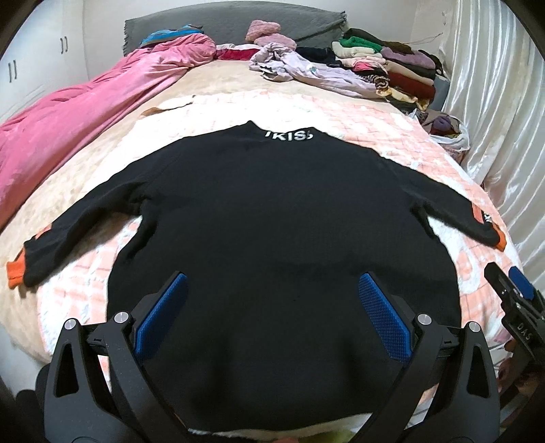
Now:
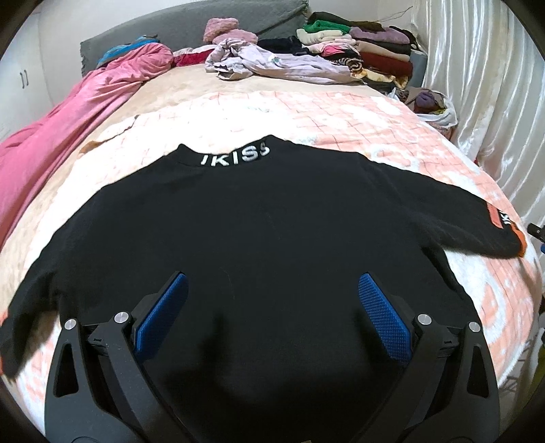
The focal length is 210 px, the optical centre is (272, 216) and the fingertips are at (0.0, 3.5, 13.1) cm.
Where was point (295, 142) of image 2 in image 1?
[330, 135]
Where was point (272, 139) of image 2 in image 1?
[314, 130]
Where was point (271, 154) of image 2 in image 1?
[313, 139]
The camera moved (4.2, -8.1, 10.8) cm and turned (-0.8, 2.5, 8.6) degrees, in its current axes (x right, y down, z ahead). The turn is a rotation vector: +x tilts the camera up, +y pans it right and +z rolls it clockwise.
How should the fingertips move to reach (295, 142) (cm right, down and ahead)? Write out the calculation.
In image 1: (330, 135)
Lens distortion: too large to triangulate
Depth by eye ≈ 31.6 cm
Right of the camera ≈ 3.7 cm
Down from the camera ≈ -11.7 cm
From the fingertips = (right, down, depth) − fingertips = (3.7, -11.7, 31.6) − (0.0, 3.5, 13.1) = (3.7, -15.2, 18.5) cm
Would closing now pinch that exact spot? no
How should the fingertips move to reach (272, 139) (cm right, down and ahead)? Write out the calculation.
In image 1: (314, 130)
Lens distortion: too large to triangulate
Depth by eye ≈ 29.0 cm
Right of the camera ≈ 0.1 cm
Down from the camera ≈ -11.2 cm
From the fingertips = (right, down, depth) − fingertips = (0.1, -11.2, 29.0) − (0.0, 3.5, 13.1) = (0.1, -14.7, 15.9) cm
Would closing now pinch that exact spot? no
